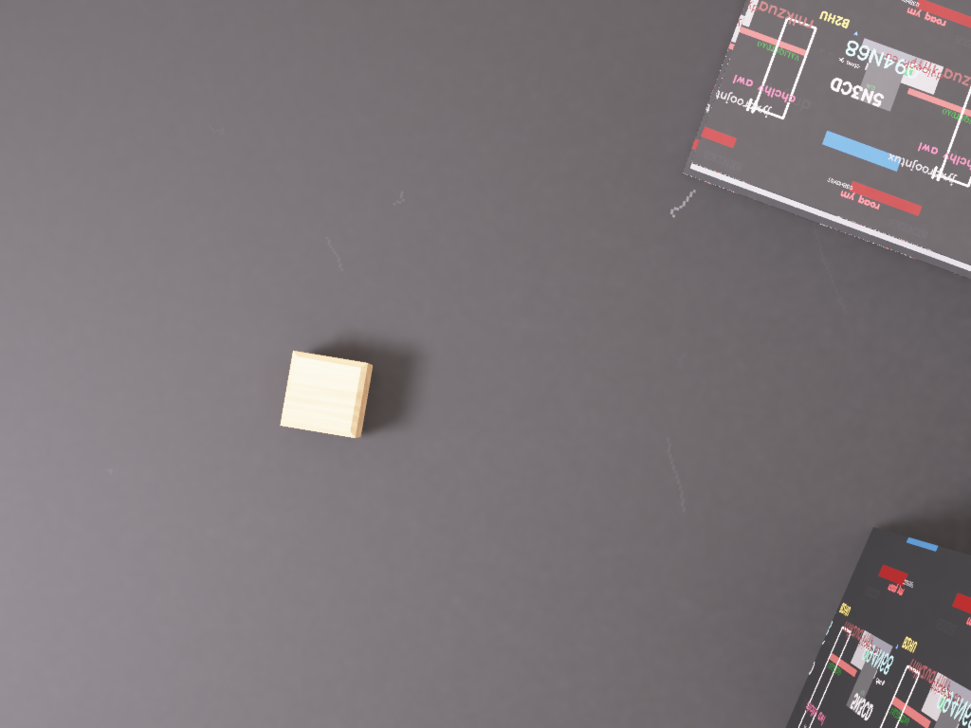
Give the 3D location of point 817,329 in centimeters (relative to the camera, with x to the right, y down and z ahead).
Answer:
(9.3, -1.0, 40.4)

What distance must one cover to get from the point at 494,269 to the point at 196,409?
0.09 metres

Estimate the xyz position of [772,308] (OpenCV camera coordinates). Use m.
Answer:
(0.080, -0.015, 0.404)

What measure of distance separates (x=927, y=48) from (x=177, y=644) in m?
0.26

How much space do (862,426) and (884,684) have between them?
0.287 ft

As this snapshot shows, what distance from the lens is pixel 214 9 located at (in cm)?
40.7

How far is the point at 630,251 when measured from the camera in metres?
0.41

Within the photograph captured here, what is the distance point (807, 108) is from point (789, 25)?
0.02 m

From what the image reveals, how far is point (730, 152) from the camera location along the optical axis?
0.39 meters

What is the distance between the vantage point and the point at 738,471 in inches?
15.84

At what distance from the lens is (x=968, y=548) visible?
40.2 cm

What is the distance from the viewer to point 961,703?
0.29 meters

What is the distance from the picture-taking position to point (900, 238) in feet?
1.27

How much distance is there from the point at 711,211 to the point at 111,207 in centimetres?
16.8

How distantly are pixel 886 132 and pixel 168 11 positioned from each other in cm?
20.1

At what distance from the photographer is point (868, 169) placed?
1.270 ft

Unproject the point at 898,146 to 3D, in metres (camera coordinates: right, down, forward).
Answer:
(0.111, -0.058, 0.387)

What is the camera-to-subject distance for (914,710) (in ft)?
1.03
